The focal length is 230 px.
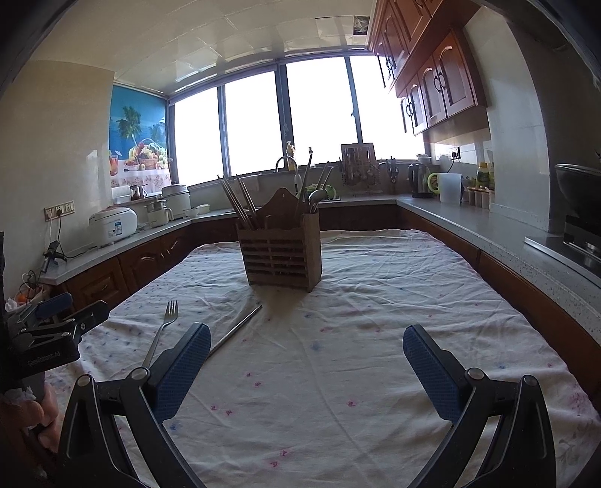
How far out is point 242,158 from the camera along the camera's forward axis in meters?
2.112

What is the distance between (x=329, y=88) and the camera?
5.787ft

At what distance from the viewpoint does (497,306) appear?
0.854ft

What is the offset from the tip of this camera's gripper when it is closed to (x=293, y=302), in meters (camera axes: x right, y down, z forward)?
(-0.021, 0.039, 0.256)

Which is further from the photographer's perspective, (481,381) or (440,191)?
(440,191)

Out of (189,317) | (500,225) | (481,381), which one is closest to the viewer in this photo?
(481,381)

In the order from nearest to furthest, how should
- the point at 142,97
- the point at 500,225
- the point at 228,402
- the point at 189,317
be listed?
the point at 228,402
the point at 189,317
the point at 500,225
the point at 142,97

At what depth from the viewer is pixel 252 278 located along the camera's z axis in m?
0.468

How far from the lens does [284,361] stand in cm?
25.0

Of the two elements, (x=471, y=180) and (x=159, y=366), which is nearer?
(x=159, y=366)

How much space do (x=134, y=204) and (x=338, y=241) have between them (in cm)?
177.9

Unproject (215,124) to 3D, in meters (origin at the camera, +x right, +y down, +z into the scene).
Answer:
(-0.937, -1.394, 2.006)

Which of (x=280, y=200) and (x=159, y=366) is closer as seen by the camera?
(x=159, y=366)

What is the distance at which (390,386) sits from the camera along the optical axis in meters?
0.192

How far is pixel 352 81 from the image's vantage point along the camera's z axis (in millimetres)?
1696

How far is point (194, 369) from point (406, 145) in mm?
2268

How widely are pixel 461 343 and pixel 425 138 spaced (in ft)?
7.060

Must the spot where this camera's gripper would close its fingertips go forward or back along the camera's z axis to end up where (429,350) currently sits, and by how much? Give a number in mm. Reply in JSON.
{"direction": "back", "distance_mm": 48}

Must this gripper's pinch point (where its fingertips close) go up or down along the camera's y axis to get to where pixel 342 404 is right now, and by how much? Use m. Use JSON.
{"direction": "down", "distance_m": 0.100}

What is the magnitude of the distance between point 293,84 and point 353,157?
106.5cm

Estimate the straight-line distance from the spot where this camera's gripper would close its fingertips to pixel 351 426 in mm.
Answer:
117

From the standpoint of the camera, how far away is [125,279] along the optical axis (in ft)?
3.098

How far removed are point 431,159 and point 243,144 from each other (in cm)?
182.8

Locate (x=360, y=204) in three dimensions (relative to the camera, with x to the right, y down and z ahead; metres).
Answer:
(0.336, -0.327, 1.357)

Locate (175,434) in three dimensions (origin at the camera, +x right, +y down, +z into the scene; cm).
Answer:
(-12.2, 16.7, 14.4)

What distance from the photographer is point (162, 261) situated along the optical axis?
1245mm

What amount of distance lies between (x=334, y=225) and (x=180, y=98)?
2338mm
